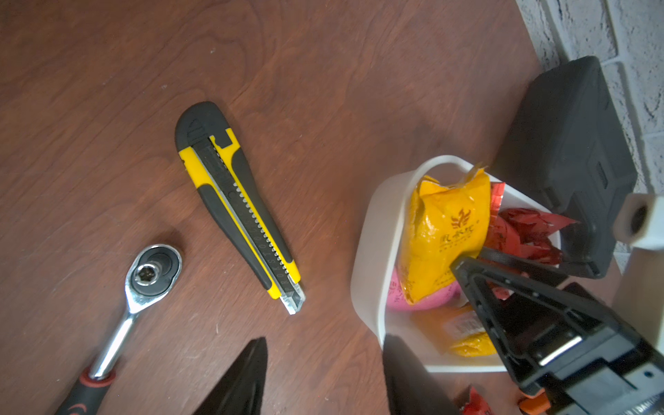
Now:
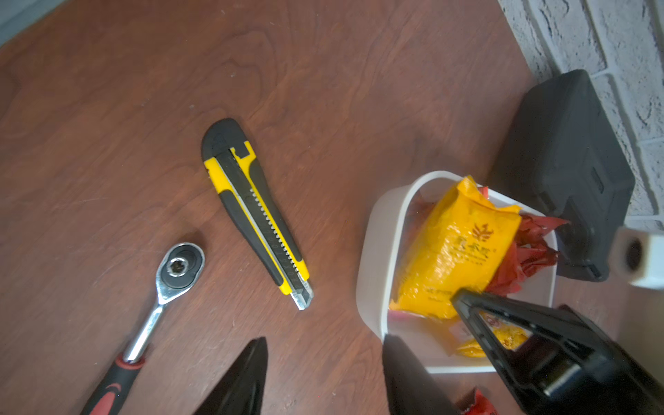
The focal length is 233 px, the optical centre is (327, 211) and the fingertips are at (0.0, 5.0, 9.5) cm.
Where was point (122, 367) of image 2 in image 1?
[88, 385]
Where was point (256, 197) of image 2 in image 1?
[241, 193]
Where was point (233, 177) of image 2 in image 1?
[214, 169]
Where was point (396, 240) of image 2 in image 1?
[397, 232]
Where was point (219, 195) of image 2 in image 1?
[198, 190]
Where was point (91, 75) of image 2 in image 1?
[37, 46]
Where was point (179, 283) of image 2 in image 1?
[152, 290]
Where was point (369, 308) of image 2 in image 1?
[366, 308]
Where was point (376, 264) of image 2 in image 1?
[373, 262]
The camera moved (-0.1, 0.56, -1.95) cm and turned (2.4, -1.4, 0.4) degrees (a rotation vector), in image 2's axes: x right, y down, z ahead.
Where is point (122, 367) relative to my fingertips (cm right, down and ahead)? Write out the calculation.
Same point in image 1: (88, 385)
Lens distortion: small
Corrected for the turn = (88, 385) rotated by (-2.4, 1.4, -0.4) degrees = (93, 398)
Shift in y = 398 - 367 = 31 px
Pixels from centre = 398 - 211 = 187 px
Depth = (focal length * move down - pixels from centre * move ahead) / shift = (233 * 0.56 - 187 * (-1.95)) / 31 = (130.48 - (-364.65)) / 31 = 495.13 / 31 = 16.0 cm
Right of the camera ≈ -14.2 cm
Down from the camera ≈ 10.1 cm
Offset = (right, down, depth) - fingertips = (-14.2, 10.1, 16.0) - (0.0, 5.0, 9.5) = (-14.2, 5.1, 6.5) cm
Between the fingers? no
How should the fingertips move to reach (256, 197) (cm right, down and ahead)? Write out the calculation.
Same point in image 1: (241, 193)
Lens distortion: small
Corrected for the turn = (241, 193) rotated by (-2.4, 1.4, -0.4) degrees = (248, 203)
Shift in x = 248 - 256 = -8 px, too small to triangulate
Depth ≈ 19.2 cm
Right of the camera ≈ -5.9 cm
Down from the camera ≈ -1.0 cm
Offset = (right, down, depth) - fingertips = (-5.9, -1.0, 19.2) - (0.0, 5.0, 9.5) = (-5.9, -6.0, 9.7) cm
Between the fingers? no
